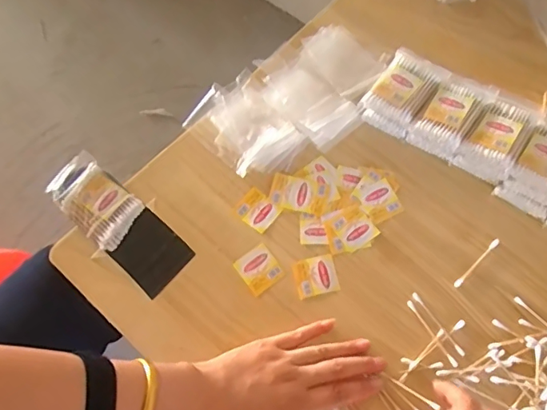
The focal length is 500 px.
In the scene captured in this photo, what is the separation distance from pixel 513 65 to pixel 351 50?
209mm

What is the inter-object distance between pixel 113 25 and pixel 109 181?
35.65 inches

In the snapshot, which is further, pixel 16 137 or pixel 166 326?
pixel 16 137

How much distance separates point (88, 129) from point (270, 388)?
2.991 ft

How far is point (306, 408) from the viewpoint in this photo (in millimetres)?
427

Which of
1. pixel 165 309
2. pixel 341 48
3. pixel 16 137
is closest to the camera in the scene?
pixel 165 309

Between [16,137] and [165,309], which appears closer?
[165,309]

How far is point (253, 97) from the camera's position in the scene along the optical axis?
1.957 ft

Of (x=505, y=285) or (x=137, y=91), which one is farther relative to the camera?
(x=137, y=91)

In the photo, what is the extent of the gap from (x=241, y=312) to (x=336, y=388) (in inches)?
4.79

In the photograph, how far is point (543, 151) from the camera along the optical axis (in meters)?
0.506

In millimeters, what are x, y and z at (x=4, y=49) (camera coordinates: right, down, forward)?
(-659, -383, 1240)

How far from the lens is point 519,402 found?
0.452m

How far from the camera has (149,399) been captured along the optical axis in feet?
1.242

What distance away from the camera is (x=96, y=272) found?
529 millimetres

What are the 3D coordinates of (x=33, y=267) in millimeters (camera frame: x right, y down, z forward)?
(-258, 67, 549)

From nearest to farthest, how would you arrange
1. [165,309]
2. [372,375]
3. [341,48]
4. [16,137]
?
[372,375] < [165,309] < [341,48] < [16,137]

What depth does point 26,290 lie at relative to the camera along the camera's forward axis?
0.537m

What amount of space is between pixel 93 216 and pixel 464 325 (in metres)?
0.395

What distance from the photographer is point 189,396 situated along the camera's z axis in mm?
400

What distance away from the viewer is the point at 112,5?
1.329m

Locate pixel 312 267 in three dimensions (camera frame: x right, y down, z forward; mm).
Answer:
(40, 64, 518)

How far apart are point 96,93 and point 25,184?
270 millimetres
